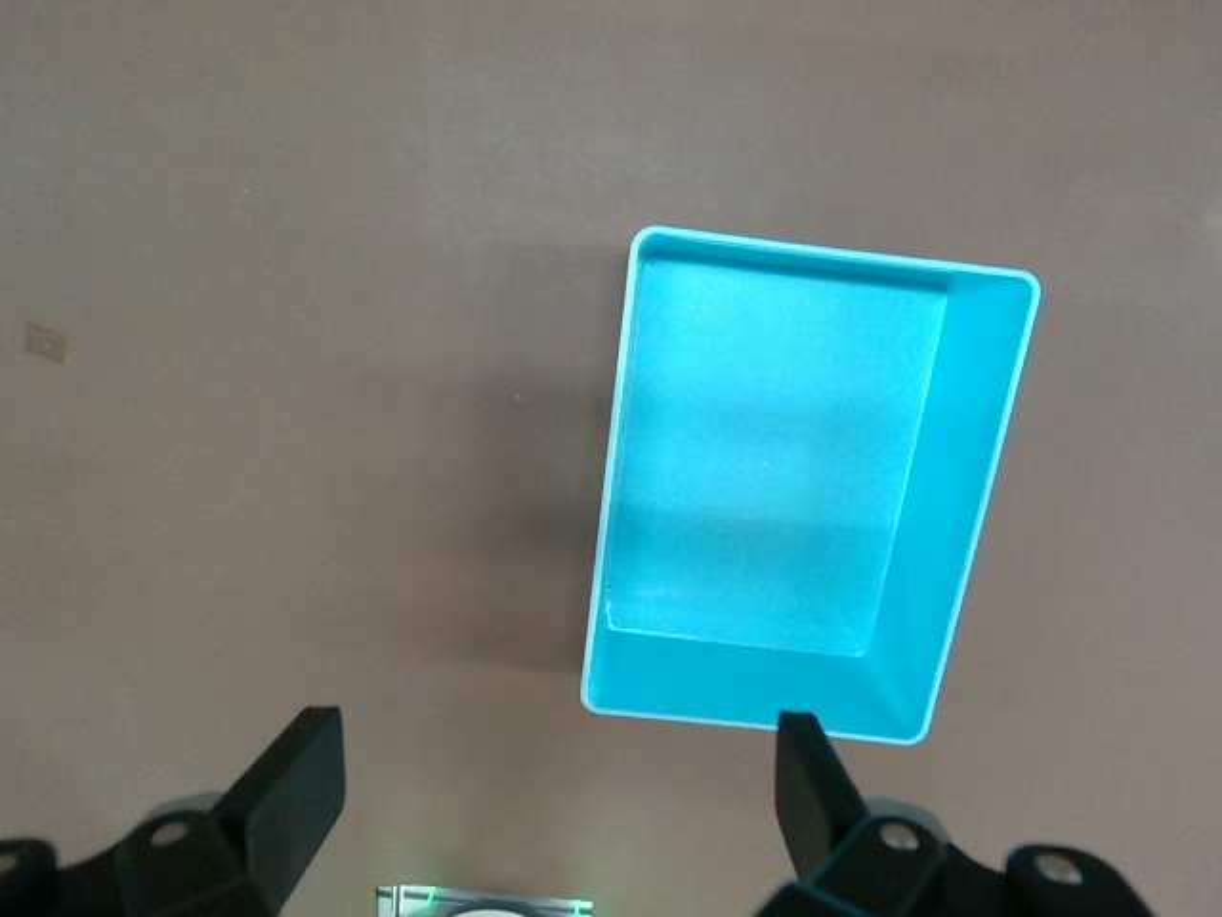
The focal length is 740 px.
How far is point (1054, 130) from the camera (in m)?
0.50
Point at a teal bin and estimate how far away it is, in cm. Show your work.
Location: (816, 396)
Opposite edges: (606, 466), (985, 512)
Apparent span = √((985 - 606)² + (512 - 466)²) = 382 px
Real span ≈ 26.0 cm
Depth = focal length × real span / apparent span = 740 × 26.0 / 382 = 50.4 cm
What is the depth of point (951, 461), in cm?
49.9
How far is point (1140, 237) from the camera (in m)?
0.52
